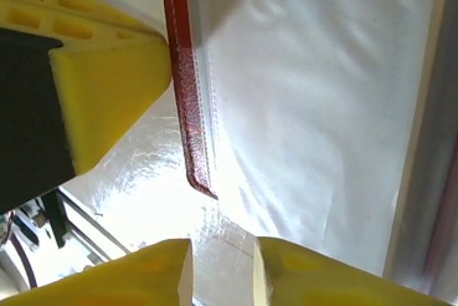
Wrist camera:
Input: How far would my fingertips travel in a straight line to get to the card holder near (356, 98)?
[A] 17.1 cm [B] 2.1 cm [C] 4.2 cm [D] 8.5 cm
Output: C
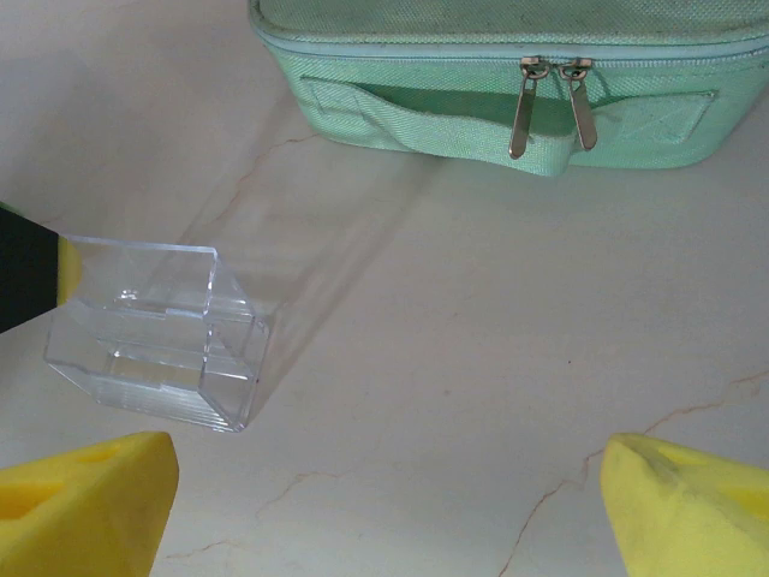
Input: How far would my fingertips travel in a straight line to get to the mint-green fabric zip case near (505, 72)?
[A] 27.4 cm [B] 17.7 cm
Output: B
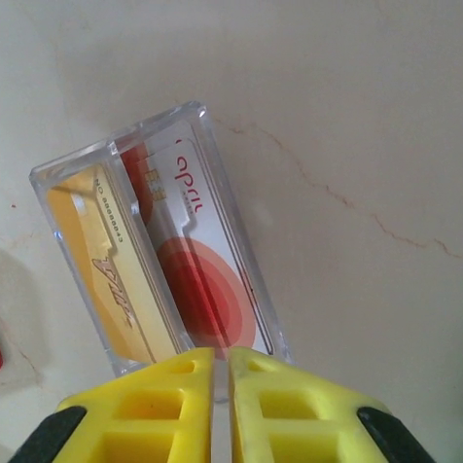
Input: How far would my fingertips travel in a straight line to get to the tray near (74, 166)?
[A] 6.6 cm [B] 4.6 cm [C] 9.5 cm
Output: C
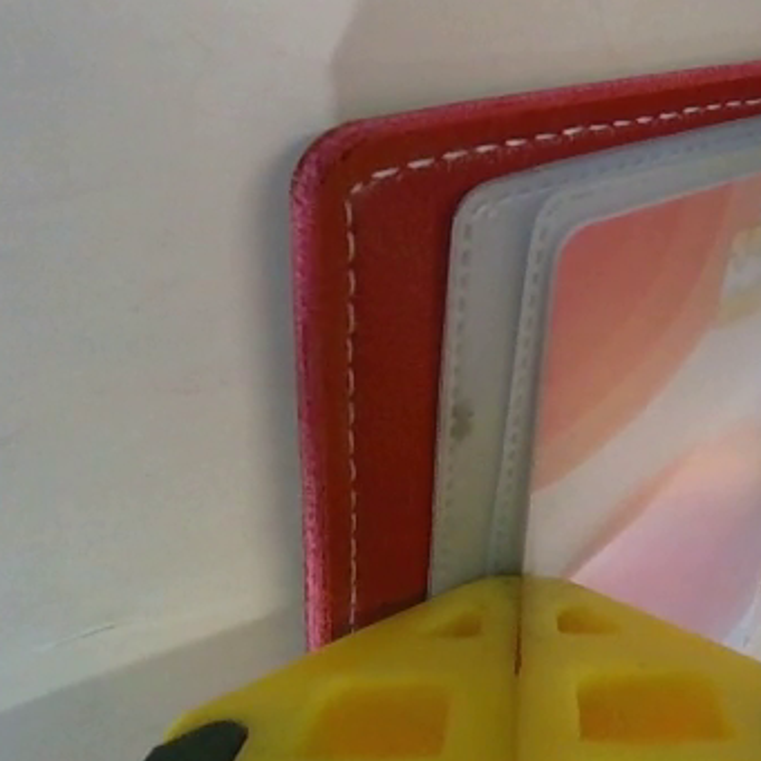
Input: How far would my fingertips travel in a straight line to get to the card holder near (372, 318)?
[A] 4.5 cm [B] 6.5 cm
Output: A
